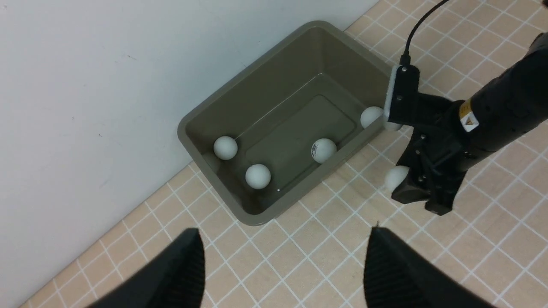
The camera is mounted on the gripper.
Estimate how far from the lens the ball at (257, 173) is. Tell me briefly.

From the viewpoint of this photo, the ball at (257, 173) is 589 mm away.

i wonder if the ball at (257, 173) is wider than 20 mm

Yes.

